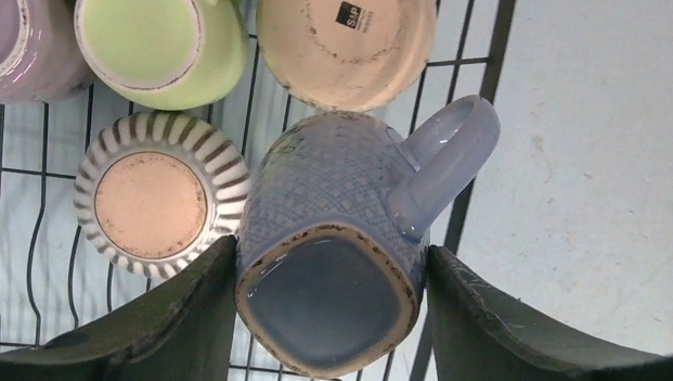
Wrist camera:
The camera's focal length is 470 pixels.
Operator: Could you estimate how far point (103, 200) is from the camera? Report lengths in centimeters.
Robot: Close to 25.2 centimeters.
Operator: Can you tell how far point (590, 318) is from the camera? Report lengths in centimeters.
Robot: I'd say 41.6 centimeters.
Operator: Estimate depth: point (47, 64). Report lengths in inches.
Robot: Close to 9.0 inches.
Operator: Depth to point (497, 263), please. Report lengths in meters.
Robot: 0.395 meters.
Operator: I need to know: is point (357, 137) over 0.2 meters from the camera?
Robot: No.
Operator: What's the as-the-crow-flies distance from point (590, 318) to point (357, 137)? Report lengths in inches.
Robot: About 14.9 inches apart.
